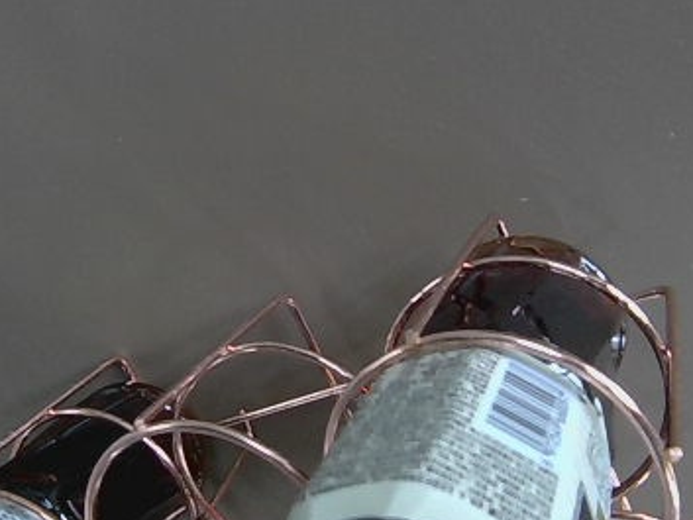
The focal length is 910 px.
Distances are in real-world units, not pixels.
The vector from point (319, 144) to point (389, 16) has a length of 5 cm.
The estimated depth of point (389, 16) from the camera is 32 cm.
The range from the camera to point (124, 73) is 34 cm.
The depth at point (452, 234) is 34 cm.
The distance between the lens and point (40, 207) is 37 cm.
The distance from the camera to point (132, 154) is 35 cm.
